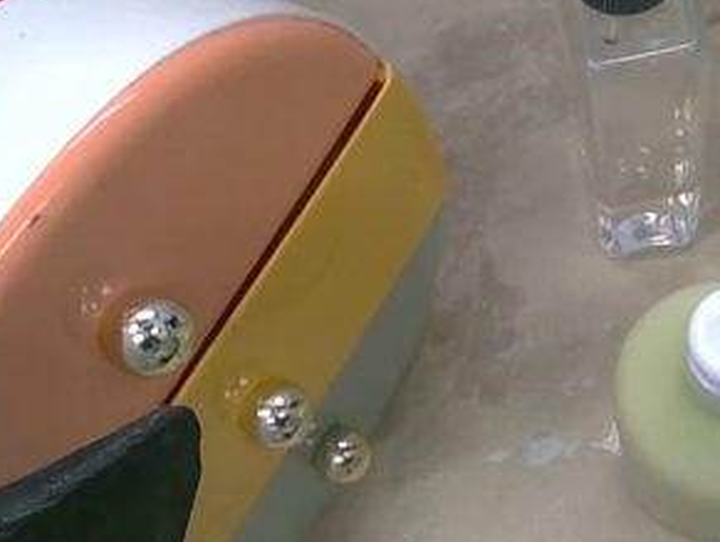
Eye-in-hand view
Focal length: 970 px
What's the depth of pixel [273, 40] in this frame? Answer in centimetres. Relative to the camera, pixel [273, 40] sits at a depth of 26 cm.
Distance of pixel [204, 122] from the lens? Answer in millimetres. Pixel [204, 122] appears at a camera distance of 253 mm.
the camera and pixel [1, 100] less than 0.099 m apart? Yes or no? no
